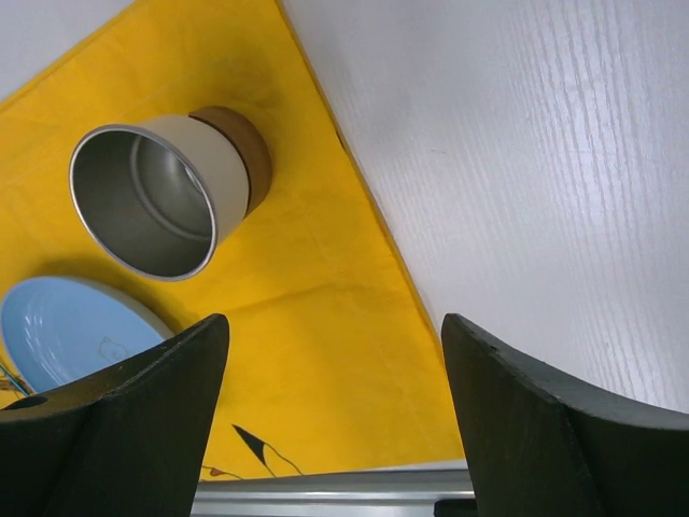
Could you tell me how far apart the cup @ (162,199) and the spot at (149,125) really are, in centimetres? 7.7 cm
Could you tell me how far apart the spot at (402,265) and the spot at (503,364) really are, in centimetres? 17.4 cm
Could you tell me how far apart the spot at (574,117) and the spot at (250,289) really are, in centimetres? 22.7 cm
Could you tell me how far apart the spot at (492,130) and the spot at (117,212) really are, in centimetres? 20.3 cm
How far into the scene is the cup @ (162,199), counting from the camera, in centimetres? 25.2 cm
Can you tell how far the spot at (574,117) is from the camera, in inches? 8.1 in
